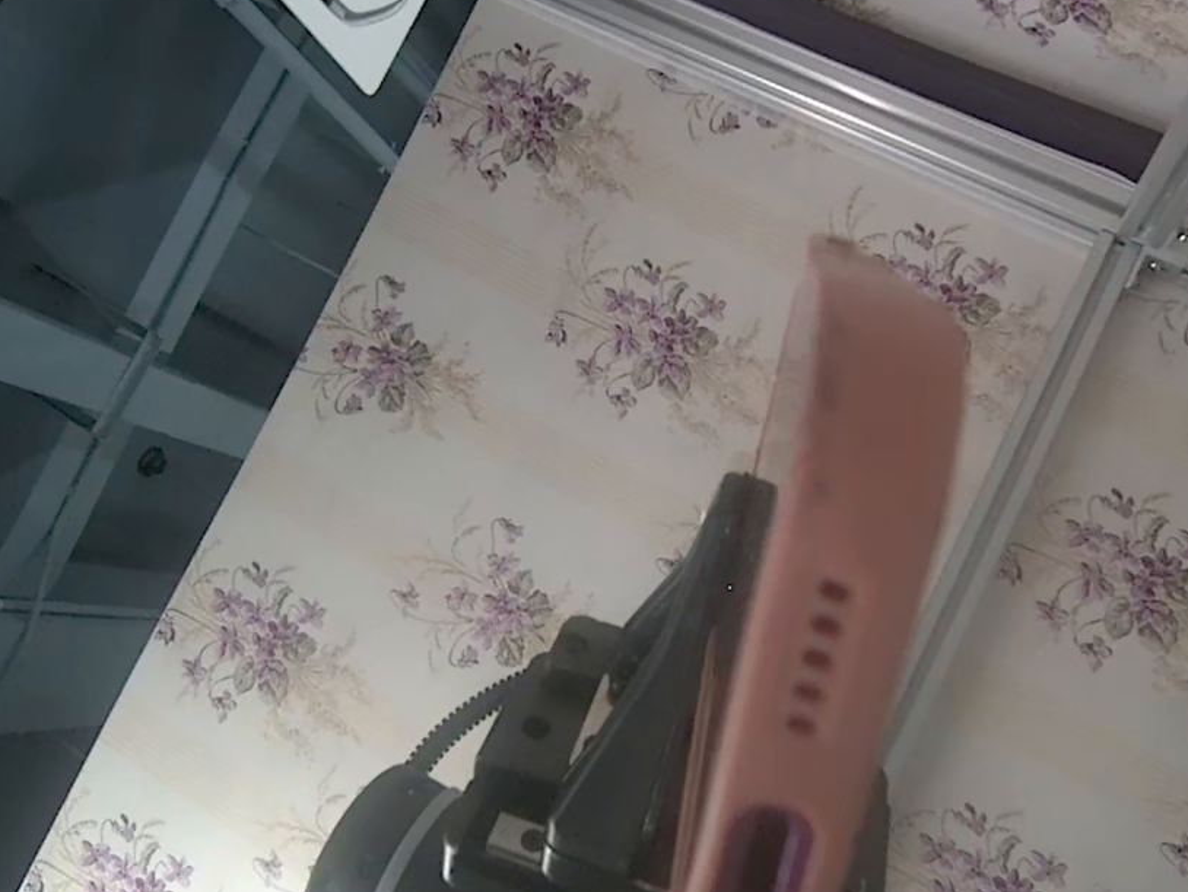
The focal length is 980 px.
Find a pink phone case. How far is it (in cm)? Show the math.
Location: (863, 427)
Edges: (710, 717), (878, 756)
Apparent size = sqrt((878 - 710)^2 + (756 - 717)^2) = 172 px
Real size ≈ 1.1 cm
Depth = focal length * real size / apparent size = 980 * 1.1 / 172 = 6.3 cm
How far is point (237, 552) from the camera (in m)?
0.80
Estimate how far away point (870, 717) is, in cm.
6.5
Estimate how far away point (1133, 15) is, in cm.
62.3
